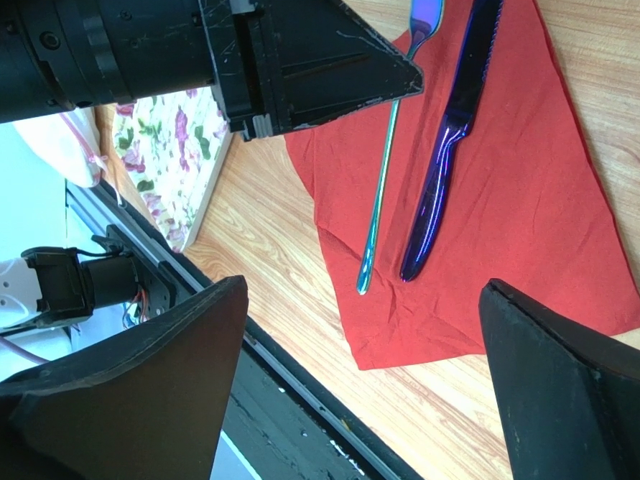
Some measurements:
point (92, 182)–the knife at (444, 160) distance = 59.7cm
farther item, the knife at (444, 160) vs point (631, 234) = the knife at (444, 160)
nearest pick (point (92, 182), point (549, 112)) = point (549, 112)
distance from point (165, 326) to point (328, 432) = 32.8cm
